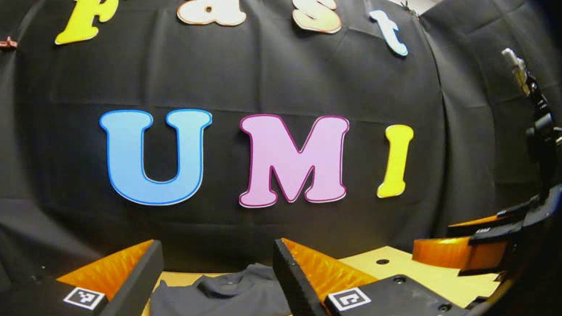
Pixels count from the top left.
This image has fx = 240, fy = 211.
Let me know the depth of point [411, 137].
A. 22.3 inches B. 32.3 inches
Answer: B
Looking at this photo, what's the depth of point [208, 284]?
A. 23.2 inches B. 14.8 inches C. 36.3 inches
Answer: A
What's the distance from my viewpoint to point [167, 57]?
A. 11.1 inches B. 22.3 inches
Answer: B
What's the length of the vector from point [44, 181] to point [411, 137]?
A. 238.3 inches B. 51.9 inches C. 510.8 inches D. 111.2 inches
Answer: B
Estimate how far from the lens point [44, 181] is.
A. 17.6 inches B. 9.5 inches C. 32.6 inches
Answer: A
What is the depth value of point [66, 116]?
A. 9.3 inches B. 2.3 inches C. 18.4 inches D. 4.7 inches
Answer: C
